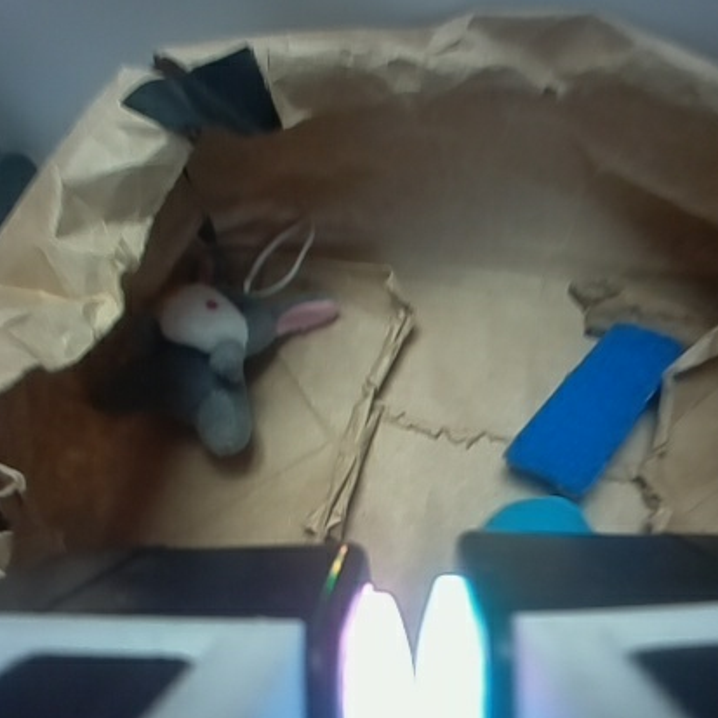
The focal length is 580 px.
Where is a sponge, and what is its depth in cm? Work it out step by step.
Pixel: (593, 409)
Opposite edges: (539, 483), (649, 331)
Span in the image = √((649 − 539)² + (483 − 331)²) = 188 px
Real span ≈ 6.7 cm
Depth = focal length × real span ÷ span in the image = 580 × 6.7 ÷ 188 = 20.7 cm
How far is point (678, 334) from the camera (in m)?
0.204
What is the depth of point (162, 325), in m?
0.198
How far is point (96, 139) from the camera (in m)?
0.139
